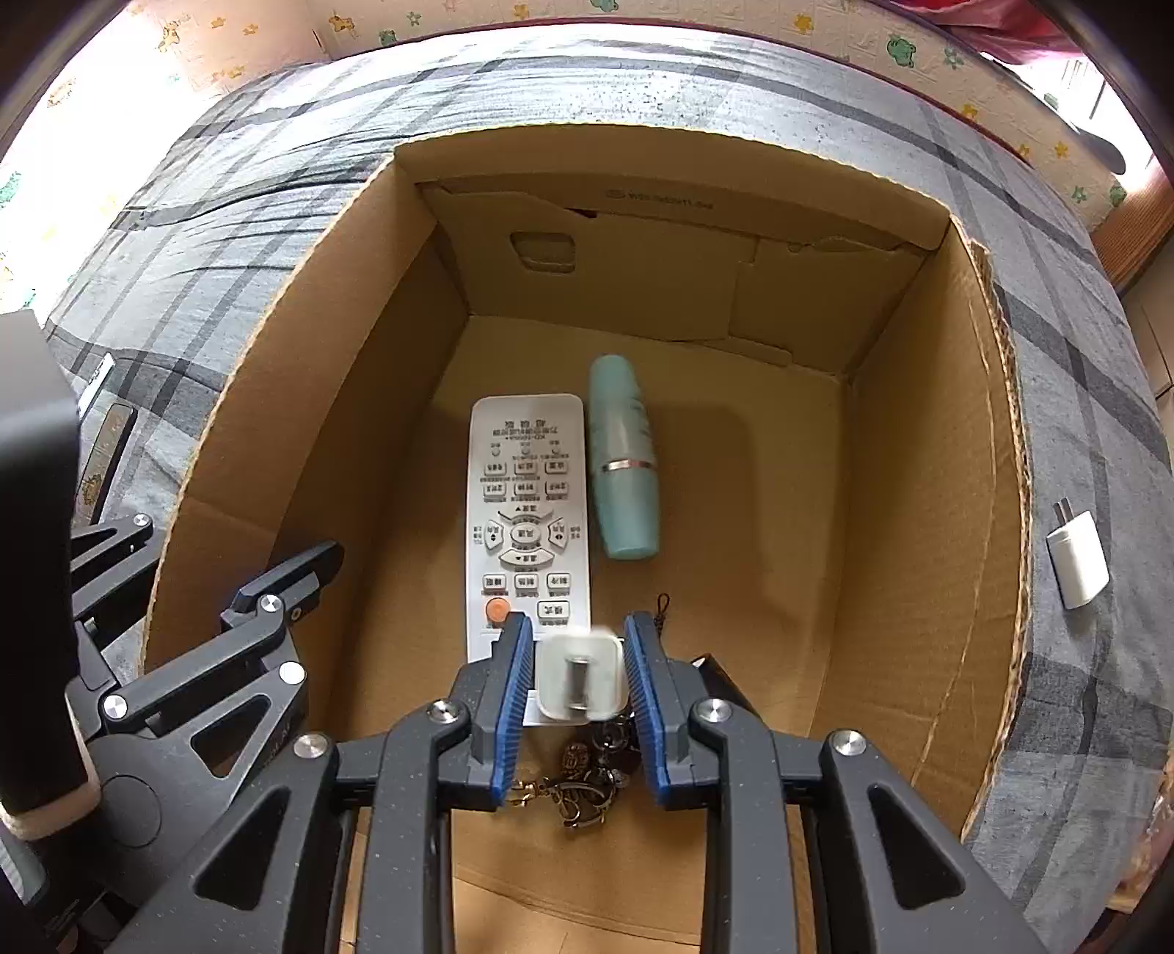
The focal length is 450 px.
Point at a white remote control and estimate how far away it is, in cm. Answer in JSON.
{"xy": [527, 459], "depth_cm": 17.7}
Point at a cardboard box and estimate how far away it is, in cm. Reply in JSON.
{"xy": [808, 326], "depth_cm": 17.2}
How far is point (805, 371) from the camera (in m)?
0.20
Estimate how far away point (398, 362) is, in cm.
17.8
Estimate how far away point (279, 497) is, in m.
0.13
